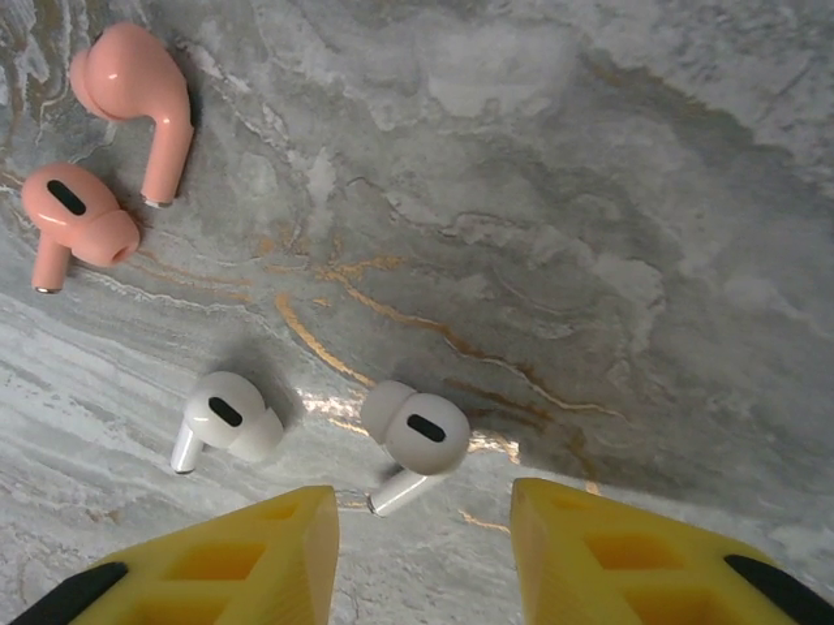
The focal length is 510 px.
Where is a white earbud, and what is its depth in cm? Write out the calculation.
Location: (227, 417)
Edge pixels: (214, 373), (227, 449)
Apparent span = √((227 − 214)² + (449 − 373)²) = 77 px
Real span ≈ 1.6 cm
Distance from the camera = focal length × real span / apparent span = 510 × 1.6 / 77 = 10.6 cm
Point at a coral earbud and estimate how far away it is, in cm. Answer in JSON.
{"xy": [123, 78], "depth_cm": 8.8}
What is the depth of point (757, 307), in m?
0.086
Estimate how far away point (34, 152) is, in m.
0.113
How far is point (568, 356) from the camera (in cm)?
9.6
